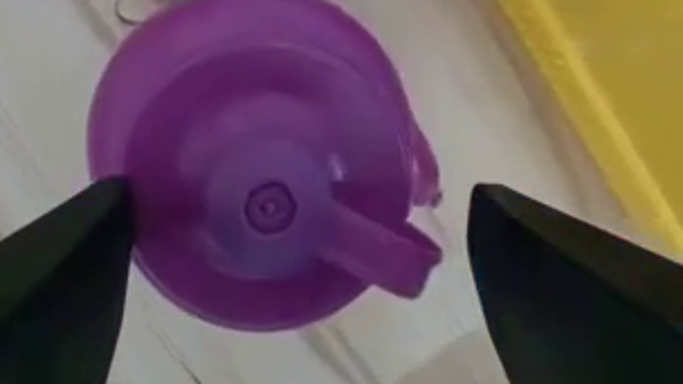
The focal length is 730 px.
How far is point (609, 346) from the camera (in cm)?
7.2
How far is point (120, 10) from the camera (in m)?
0.285
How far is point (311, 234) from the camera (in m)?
0.104
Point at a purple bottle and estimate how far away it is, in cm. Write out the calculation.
Pixel: (250, 117)
Endpoints: (189, 1), (329, 312)
Apparent size = sqrt((329 - 189)^2 + (312 - 1)^2) = 341 px
Physical size ≈ 5.6 cm
Distance from the camera = focal length * physical size / apparent size = 730 * 5.6 / 341 = 12.0 cm
